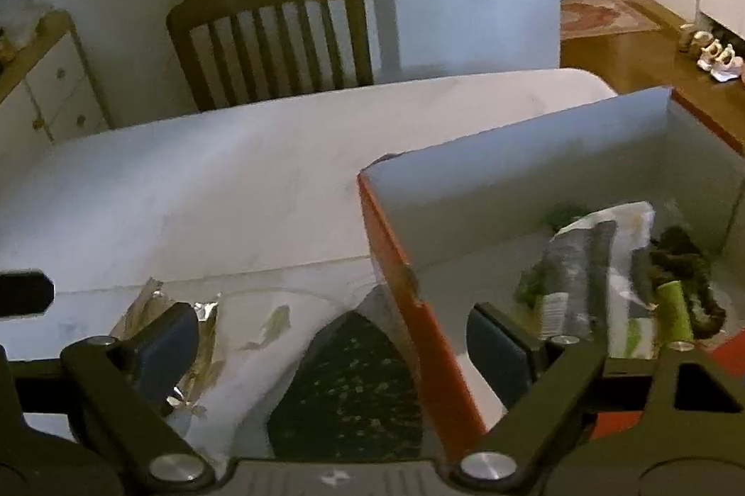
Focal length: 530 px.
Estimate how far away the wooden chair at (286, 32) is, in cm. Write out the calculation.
True size ≈ 45.0 cm
Endpoints: (174, 50), (367, 20)
Size in the image = √((367 − 174)² + (50 − 20)²) = 195 px
Depth = focal length × true size / size in the image = 530 × 45.0 / 195 = 122.3 cm
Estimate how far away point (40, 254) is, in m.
0.521
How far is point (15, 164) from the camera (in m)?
0.699
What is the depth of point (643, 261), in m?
0.272
